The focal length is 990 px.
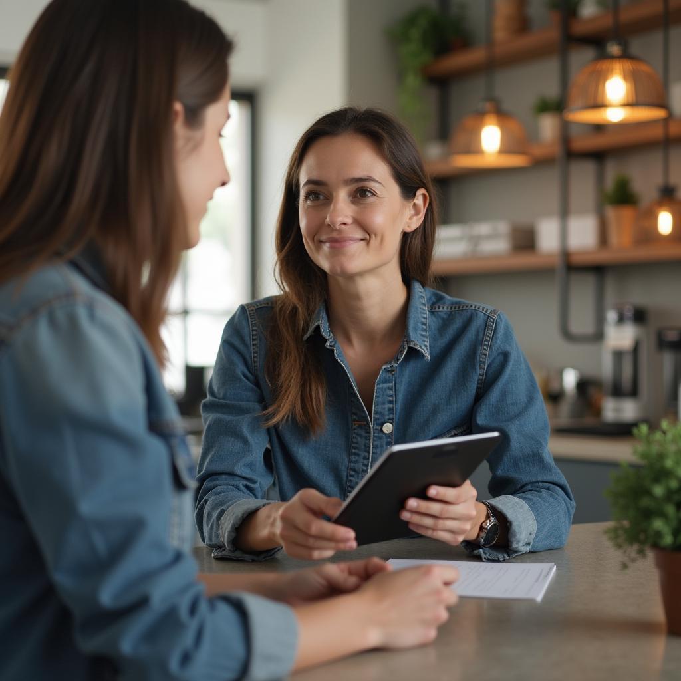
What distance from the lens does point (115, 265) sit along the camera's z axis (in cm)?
95

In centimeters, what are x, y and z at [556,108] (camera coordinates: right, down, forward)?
(93, -100, 429)

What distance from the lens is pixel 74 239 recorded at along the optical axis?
0.94 meters

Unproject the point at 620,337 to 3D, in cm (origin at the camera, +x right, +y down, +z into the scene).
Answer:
(112, -1, 395)

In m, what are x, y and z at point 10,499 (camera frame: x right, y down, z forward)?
(-0.30, 0.14, 0.89)

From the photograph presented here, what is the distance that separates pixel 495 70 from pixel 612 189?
1133 mm

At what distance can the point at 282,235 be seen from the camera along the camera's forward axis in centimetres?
207

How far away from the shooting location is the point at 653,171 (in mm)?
4066

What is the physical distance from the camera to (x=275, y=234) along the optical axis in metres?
2.08

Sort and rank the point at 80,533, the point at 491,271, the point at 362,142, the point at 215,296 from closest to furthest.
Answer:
the point at 80,533 < the point at 362,142 < the point at 491,271 < the point at 215,296

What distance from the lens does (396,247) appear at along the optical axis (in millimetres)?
1986

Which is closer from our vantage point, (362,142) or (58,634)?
(58,634)

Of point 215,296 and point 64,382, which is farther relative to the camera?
point 215,296

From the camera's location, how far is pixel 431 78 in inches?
195

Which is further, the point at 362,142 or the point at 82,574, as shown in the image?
the point at 362,142

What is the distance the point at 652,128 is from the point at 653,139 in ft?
0.23

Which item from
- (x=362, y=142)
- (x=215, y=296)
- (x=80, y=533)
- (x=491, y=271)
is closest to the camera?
(x=80, y=533)

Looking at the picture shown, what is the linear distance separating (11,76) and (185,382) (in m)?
3.95

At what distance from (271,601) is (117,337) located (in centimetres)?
31

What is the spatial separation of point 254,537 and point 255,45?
425cm

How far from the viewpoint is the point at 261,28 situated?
535 cm

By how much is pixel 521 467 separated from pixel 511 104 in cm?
325

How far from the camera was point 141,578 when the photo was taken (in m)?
0.85
